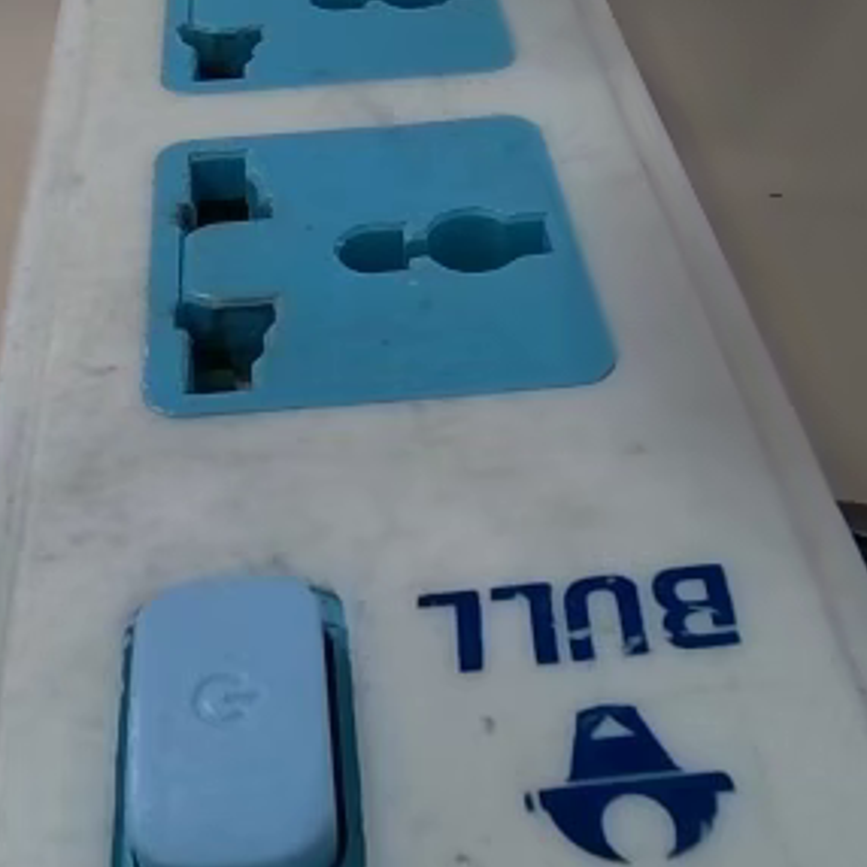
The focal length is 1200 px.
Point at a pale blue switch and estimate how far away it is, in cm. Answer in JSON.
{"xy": [225, 747], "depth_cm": 6.3}
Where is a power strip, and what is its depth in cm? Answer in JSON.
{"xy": [362, 559], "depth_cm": 7.2}
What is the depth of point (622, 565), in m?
0.071
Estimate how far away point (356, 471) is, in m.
0.076
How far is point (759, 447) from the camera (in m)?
0.075
